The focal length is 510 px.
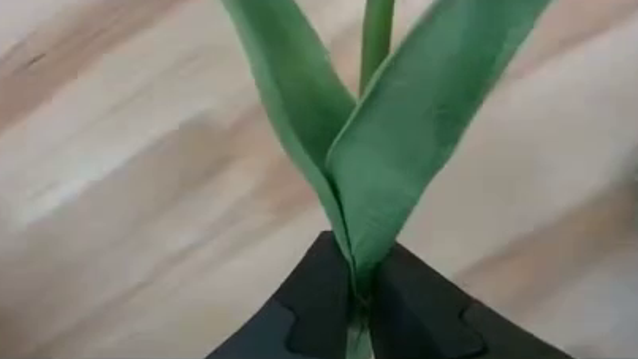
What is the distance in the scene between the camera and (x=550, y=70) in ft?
0.630

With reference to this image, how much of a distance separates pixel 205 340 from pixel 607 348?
0.566 ft

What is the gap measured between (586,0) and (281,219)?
0.139 m

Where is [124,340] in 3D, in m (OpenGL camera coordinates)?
(-0.081, -0.067, -0.212)

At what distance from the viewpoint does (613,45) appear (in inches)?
7.50

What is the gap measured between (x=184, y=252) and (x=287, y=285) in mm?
132

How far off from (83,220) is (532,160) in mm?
175

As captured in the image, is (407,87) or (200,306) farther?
(200,306)

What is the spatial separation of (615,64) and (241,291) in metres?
0.170

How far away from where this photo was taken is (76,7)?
16.7 cm

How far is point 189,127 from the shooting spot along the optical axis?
0.608 ft

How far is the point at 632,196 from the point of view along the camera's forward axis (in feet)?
0.677

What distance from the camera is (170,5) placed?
171mm

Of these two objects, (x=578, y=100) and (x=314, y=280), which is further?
(x=578, y=100)

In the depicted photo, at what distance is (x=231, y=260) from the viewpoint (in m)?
0.206

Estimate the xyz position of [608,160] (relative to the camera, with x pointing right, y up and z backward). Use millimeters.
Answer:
(114, 8, -203)

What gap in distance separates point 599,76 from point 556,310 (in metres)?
0.097

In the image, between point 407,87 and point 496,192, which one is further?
point 496,192

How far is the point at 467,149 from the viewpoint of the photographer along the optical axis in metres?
0.200

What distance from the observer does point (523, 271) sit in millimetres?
211

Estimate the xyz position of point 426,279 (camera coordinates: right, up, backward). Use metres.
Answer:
(0.017, -0.016, -0.082)
